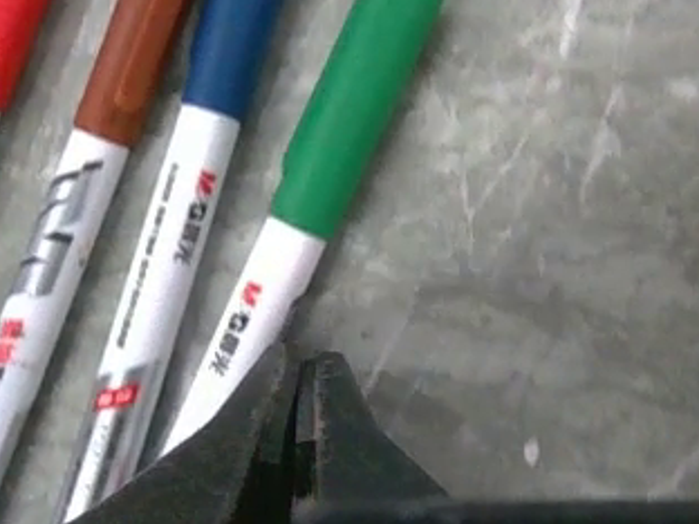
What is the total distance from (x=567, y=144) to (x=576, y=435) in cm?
4.3

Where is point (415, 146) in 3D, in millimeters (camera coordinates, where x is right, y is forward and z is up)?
(10, 153, 18)

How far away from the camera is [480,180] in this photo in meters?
0.150

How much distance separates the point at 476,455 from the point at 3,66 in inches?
4.09

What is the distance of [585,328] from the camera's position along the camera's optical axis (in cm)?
14.3

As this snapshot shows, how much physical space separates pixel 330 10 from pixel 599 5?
43mm

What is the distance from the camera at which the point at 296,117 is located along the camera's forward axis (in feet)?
0.525

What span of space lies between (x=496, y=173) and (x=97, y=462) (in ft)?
0.257

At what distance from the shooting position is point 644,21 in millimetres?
144

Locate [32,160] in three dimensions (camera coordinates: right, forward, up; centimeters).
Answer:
(-5.7, 17.4, 1.8)

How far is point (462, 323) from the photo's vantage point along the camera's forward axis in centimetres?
14.9

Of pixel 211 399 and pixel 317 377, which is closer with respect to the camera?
pixel 317 377

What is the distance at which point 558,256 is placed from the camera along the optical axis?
145 millimetres

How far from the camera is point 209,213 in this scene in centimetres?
15.7

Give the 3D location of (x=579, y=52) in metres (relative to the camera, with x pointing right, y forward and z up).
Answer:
(0.035, 0.147, 0.032)

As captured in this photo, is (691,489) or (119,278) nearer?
(691,489)

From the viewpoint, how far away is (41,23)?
0.176m

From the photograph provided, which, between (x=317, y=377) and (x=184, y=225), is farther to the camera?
(x=184, y=225)

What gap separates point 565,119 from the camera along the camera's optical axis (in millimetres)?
147

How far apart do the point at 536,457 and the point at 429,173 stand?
0.046 m

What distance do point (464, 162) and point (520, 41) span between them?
0.067ft
